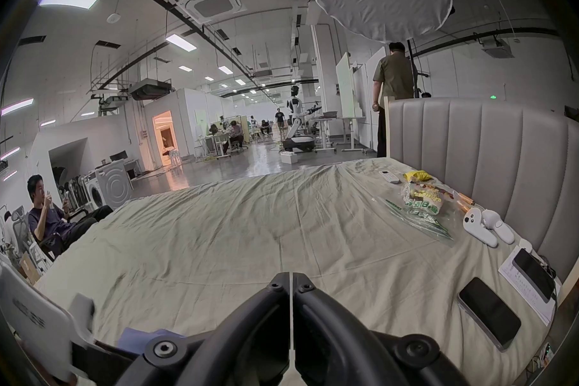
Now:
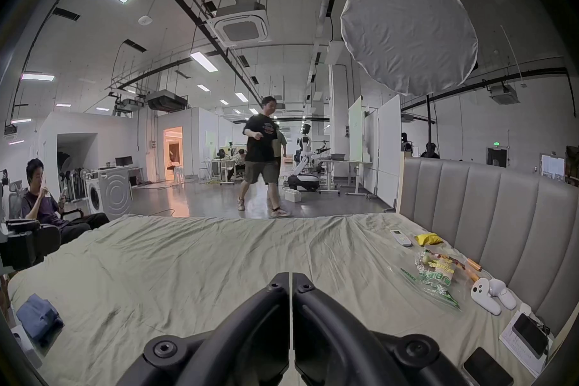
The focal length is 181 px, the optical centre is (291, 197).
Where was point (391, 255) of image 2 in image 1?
[378, 191]
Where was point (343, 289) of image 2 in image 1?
[328, 222]
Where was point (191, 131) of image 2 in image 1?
[180, 113]
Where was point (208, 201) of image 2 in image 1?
[207, 176]
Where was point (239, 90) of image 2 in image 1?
[222, 64]
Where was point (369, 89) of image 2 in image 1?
[356, 46]
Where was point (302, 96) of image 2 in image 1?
[288, 60]
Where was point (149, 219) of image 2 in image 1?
[150, 198]
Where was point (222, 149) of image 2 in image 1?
[214, 125]
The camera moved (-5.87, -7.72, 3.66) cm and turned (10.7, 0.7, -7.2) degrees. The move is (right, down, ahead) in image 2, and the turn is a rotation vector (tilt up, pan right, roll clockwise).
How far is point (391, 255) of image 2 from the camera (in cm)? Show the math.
Match in image 1: (378, 191)
Lens distortion: too large to triangulate
Depth ~ 56.9 cm
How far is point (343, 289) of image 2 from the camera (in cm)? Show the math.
Match in image 1: (328, 222)
Lens distortion: too large to triangulate
Depth ~ 43.5 cm
